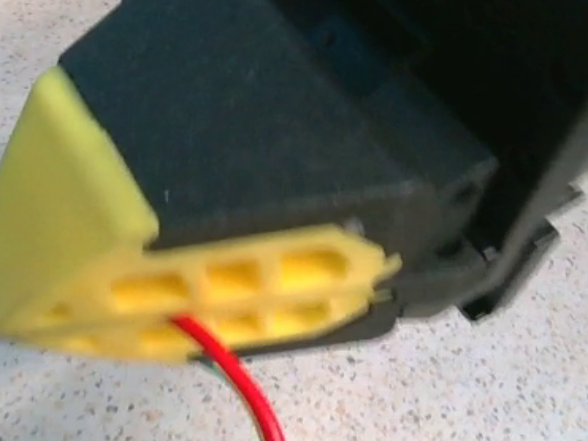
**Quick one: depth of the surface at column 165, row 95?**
It's roughly 8.5 cm from the lens.

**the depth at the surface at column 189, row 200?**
7.6 cm from the camera.

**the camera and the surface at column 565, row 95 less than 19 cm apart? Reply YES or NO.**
YES

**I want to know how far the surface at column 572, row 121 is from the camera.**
Roughly 7.8 cm from the viewpoint.

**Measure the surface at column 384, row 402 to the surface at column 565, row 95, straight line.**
My estimate is 22.1 cm.

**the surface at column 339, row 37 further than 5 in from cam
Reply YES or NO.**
NO

